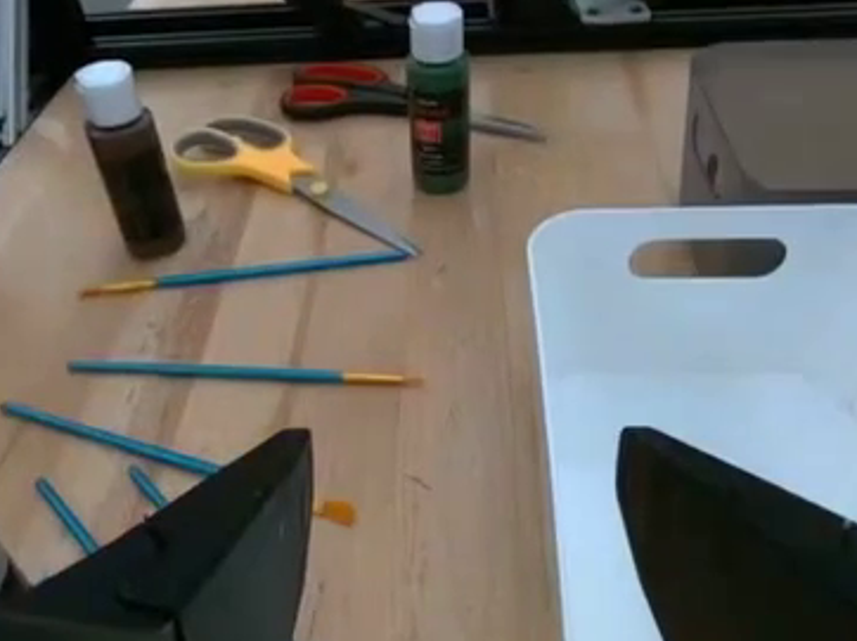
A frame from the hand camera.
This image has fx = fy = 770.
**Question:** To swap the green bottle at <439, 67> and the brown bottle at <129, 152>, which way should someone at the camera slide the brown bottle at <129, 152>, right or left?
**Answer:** right

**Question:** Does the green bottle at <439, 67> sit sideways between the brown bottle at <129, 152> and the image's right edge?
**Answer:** yes

